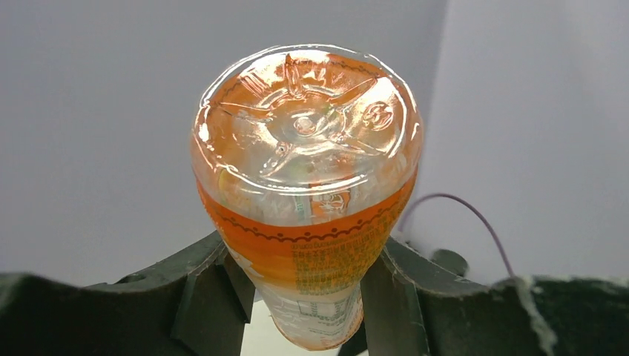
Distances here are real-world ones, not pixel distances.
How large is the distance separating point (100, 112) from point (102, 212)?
0.723 feet

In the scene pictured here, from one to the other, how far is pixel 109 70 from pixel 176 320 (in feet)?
1.948

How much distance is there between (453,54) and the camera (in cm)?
91.9

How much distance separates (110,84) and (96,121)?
71mm

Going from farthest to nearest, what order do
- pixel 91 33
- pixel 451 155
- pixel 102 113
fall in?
pixel 451 155
pixel 102 113
pixel 91 33

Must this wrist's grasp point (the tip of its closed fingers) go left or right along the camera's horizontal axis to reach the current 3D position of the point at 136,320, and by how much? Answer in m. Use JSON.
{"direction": "left", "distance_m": 0.025}

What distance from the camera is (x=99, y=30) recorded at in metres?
0.485

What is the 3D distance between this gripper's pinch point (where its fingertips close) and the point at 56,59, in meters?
0.554

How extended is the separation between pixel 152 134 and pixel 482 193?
0.874 meters

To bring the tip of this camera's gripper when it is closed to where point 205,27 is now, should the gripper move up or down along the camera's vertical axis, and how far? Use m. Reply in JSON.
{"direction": "up", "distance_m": 0.286}

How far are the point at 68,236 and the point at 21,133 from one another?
0.751ft

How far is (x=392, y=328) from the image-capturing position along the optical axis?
0.074m

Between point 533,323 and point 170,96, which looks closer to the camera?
point 533,323

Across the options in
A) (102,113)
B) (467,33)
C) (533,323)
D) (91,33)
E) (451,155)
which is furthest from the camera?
(451,155)

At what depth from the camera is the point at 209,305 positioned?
0.081 meters

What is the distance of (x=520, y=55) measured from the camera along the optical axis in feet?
2.522

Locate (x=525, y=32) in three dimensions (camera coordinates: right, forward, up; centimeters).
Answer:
(48.6, 74.9, 35.2)

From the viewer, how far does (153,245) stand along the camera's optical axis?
2.497ft

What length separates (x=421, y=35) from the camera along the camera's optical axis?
0.853m

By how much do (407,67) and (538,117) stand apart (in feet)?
1.144

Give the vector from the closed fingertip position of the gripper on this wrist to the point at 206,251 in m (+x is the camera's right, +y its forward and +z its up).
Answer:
(-0.028, -0.056, -0.004)

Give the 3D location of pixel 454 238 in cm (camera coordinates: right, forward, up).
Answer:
(44.7, 105.9, -18.7)

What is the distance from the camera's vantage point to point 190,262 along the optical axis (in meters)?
0.085

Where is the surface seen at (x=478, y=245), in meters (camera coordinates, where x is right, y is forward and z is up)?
(0.491, 0.988, -0.198)

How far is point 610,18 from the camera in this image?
623 mm

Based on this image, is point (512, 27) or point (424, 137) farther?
point (424, 137)
